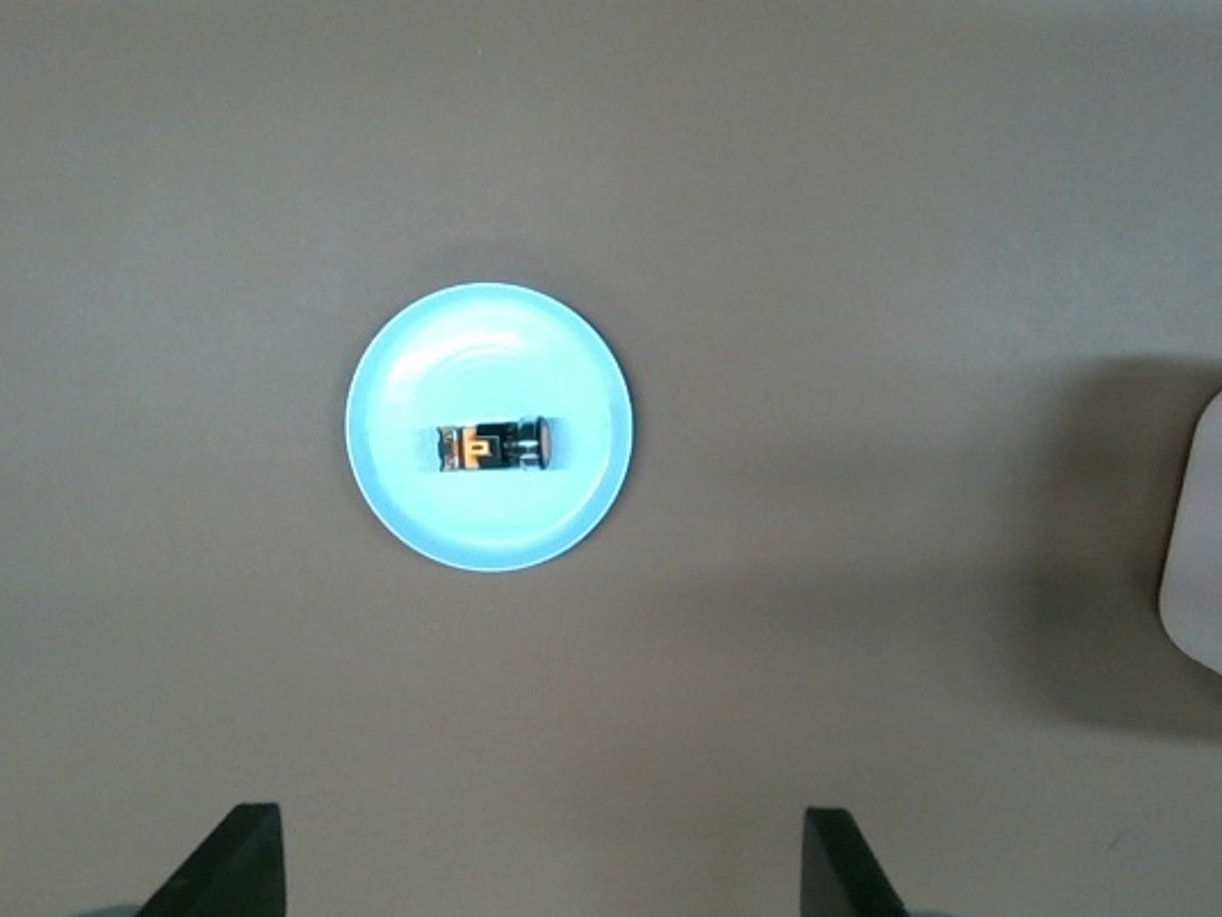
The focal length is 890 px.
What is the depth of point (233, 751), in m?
0.625
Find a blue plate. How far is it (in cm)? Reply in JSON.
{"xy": [566, 502], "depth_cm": 59.0}
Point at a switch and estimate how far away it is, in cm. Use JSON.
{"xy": [493, 448], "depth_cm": 55.0}
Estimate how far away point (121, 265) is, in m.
0.575
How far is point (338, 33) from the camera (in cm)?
55.3
